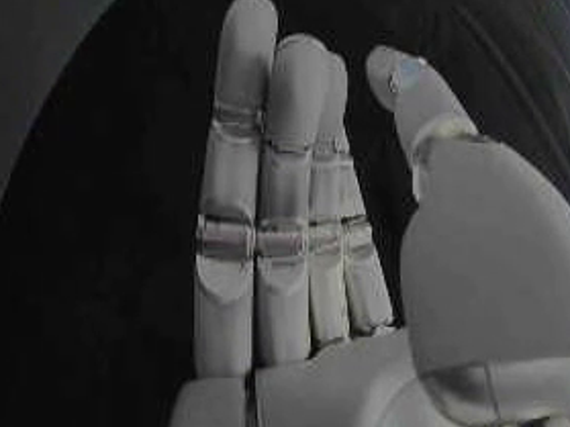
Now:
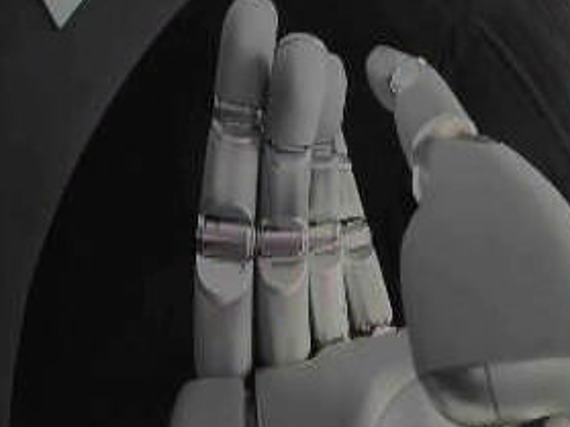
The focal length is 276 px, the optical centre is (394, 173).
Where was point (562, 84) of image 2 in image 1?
[547, 80]
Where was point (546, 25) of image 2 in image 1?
[533, 21]
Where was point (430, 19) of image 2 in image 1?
[412, 4]
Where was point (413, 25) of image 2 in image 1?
[394, 9]
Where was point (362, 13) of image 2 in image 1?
out of view
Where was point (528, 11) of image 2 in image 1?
[514, 5]
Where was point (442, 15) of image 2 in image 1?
[425, 1]
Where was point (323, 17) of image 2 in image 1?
out of view
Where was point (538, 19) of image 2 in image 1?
[525, 14]
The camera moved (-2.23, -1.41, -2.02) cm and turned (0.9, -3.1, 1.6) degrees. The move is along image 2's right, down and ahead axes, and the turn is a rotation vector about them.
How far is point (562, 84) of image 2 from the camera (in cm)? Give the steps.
Same point in image 1: (547, 80)
Lens distortion: too large to triangulate
Estimated depth ≈ 105.2 cm
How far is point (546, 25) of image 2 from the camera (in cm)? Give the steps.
Same point in image 1: (533, 21)
Lens distortion: too large to triangulate
Estimated depth ≈ 110.1 cm
